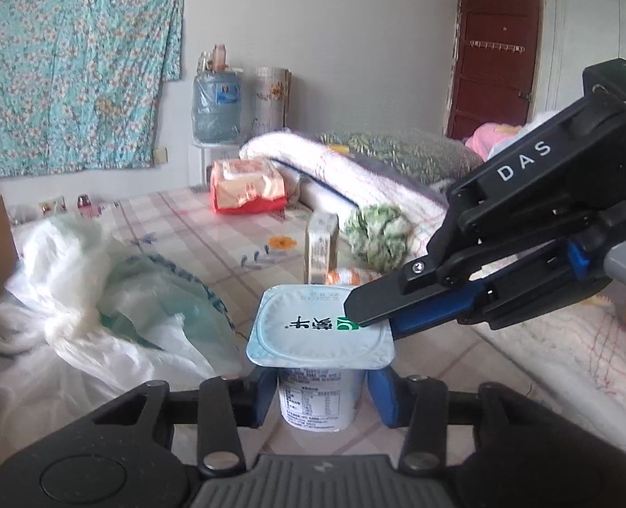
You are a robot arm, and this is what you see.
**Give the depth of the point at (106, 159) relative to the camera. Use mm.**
1542 millimeters.

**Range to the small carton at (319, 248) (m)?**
0.291 meters.

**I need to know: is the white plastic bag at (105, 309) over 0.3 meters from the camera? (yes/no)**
No.

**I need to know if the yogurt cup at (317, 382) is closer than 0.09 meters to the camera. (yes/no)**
No.

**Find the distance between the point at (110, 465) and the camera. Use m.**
0.049 meters.

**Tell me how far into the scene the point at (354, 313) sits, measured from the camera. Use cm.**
13.6 centimeters.

